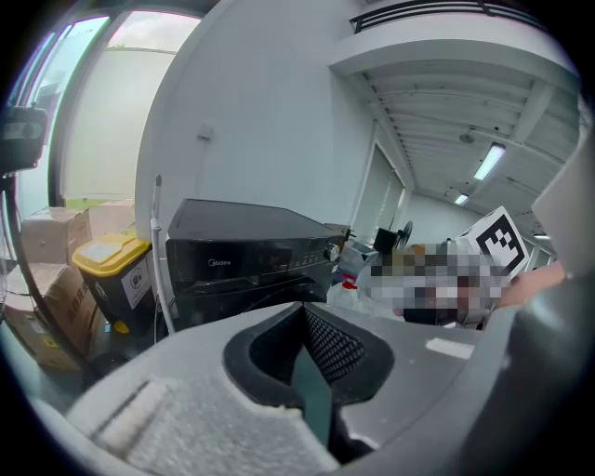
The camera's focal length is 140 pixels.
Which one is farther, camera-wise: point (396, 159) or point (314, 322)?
point (396, 159)
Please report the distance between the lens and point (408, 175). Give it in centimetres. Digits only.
338.2
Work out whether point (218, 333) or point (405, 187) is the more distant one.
point (405, 187)
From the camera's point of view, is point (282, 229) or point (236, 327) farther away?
point (282, 229)
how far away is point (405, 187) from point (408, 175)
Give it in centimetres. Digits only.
74.1
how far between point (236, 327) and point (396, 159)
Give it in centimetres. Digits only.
396.7
